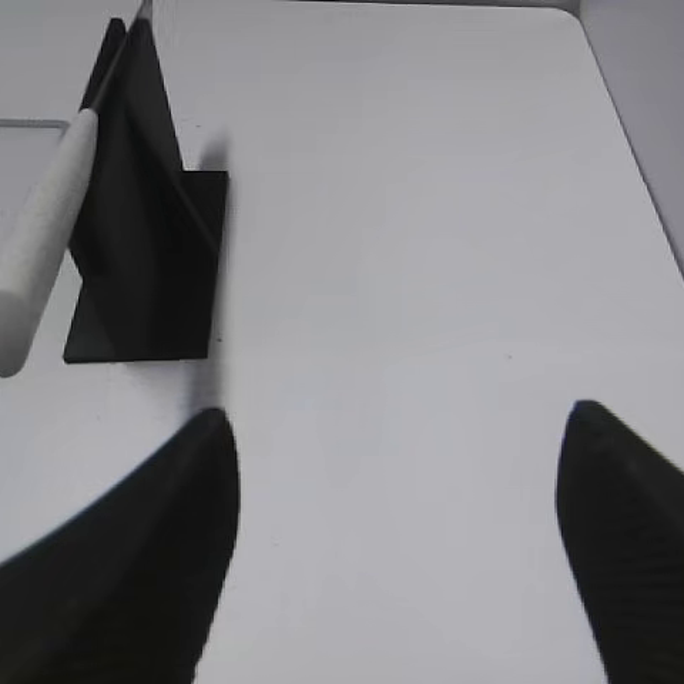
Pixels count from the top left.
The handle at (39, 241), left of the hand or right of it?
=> left
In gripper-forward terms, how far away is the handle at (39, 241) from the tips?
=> 0.151 meters
